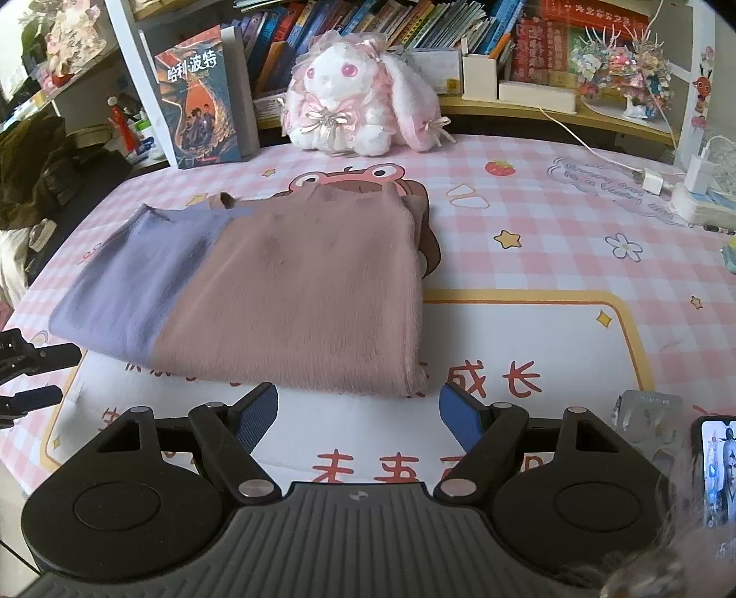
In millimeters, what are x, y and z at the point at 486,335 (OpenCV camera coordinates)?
(90, 20, 224)

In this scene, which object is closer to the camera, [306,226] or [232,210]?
[306,226]

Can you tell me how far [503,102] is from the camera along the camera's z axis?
0.417 meters

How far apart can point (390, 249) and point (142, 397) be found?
234mm

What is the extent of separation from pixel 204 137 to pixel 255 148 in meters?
0.091

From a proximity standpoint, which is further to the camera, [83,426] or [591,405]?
[83,426]

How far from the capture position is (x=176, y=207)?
440mm

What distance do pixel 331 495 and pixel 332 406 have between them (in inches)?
6.25

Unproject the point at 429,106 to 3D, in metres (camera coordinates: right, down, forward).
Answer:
(0.094, -0.255, 0.379)

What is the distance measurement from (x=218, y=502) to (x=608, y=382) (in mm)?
234

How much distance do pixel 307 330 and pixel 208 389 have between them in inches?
3.51

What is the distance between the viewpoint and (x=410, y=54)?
0.417 metres

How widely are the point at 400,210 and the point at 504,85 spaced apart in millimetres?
329

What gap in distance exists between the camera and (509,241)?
0.281 m

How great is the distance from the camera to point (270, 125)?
51.1 centimetres

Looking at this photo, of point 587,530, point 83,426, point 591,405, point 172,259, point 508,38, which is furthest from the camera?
point 508,38

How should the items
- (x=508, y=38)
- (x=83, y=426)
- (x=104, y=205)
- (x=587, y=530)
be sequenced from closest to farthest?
1. (x=587, y=530)
2. (x=83, y=426)
3. (x=508, y=38)
4. (x=104, y=205)

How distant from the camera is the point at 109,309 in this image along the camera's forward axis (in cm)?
27.6

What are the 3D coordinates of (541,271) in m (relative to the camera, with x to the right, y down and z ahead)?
(0.152, -0.029, 0.252)

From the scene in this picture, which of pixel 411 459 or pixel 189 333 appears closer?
pixel 411 459

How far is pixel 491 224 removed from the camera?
0.299 metres

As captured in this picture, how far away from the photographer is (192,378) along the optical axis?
23.8 cm

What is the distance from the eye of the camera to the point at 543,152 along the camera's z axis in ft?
1.262
